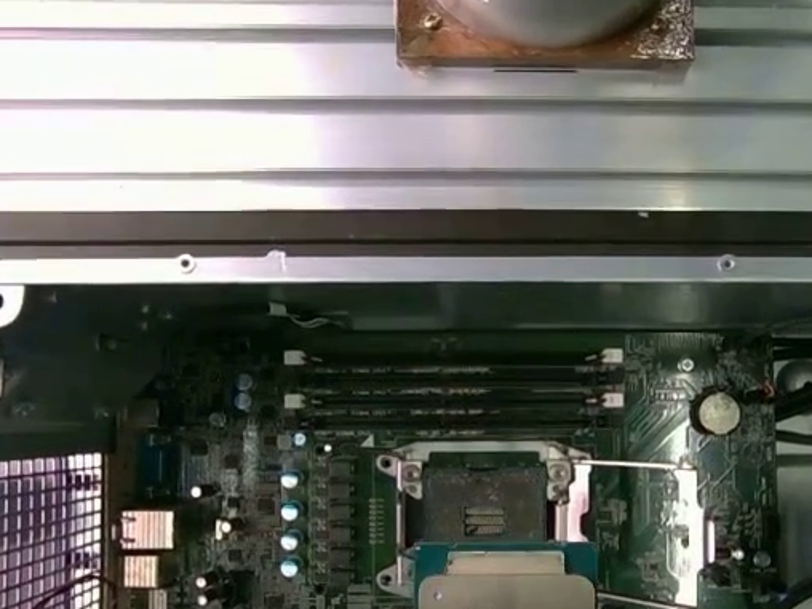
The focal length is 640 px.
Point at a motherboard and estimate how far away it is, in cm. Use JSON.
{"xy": [306, 456], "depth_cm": 30.5}
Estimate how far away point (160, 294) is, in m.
0.185
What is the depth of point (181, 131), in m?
0.332
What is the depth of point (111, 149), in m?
0.330
